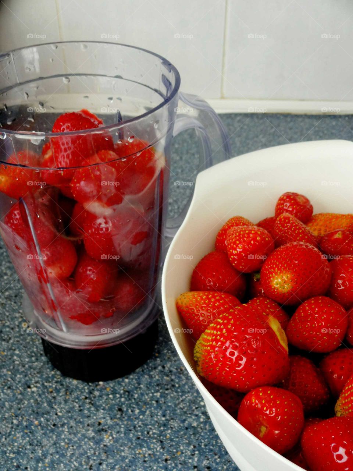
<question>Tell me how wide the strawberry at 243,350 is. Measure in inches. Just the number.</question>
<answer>2.0</answer>
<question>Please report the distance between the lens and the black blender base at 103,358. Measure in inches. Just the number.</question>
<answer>20.9</answer>
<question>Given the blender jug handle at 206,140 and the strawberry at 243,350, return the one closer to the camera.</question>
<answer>strawberry</answer>
